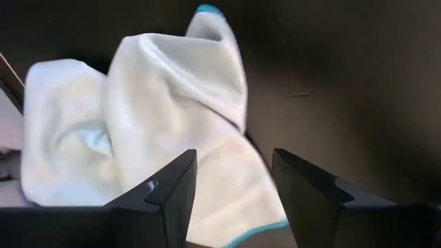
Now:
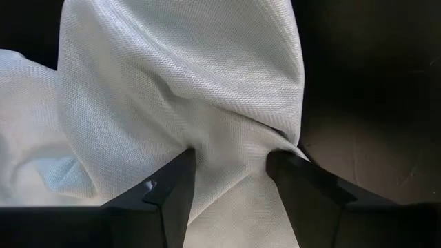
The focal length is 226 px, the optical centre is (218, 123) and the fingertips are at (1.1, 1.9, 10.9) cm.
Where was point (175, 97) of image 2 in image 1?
[177, 95]
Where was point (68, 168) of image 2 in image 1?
[100, 137]
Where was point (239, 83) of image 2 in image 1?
[213, 91]
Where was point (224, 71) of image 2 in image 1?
[206, 84]
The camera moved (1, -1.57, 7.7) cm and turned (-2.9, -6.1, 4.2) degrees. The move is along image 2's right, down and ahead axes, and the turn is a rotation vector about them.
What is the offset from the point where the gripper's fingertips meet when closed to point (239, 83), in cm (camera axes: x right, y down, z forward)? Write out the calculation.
In image 1: (213, 91)
Lens distortion: small
With the camera's turn undone = (213, 91) rotated by (2.9, 6.1, -4.2) degrees = (234, 79)
Disparity in x = 234 - 239 = -5 px, too small to triangulate
Estimated depth: about 8.9 cm
Right of the camera = (x - centre x) * depth / focal length = (239 - 218) * 8.9 / 226 = 0.8 cm
Down from the camera = (y - centre y) * depth / focal length = (83 - 123) * 8.9 / 226 = -1.6 cm
From the fingertips = (right, down, depth) - fingertips = (0.8, -1.6, 8.9) - (1.1, 1.9, 10.9) = (-0.3, -3.5, -2.0) cm
Would closing now pinch that exact spot? no
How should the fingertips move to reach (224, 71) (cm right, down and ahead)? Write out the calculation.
In image 1: (206, 84)
Lens distortion: small
With the camera's turn undone = (206, 84) rotated by (2.9, 6.1, -4.2) degrees = (227, 72)
Disparity in x = 227 - 224 = 3 px, too small to triangulate
Estimated depth: about 9.0 cm
Right of the camera = (x - centre x) * depth / focal length = (224 - 218) * 9.0 / 226 = 0.2 cm
Down from the camera = (y - centre y) * depth / focal length = (71 - 123) * 9.0 / 226 = -2.1 cm
From the fingertips = (right, down, depth) - fingertips = (0.2, -2.1, 9.0) - (1.1, 1.9, 10.9) = (-0.9, -4.0, -1.9) cm
Would closing now pinch that exact spot? no
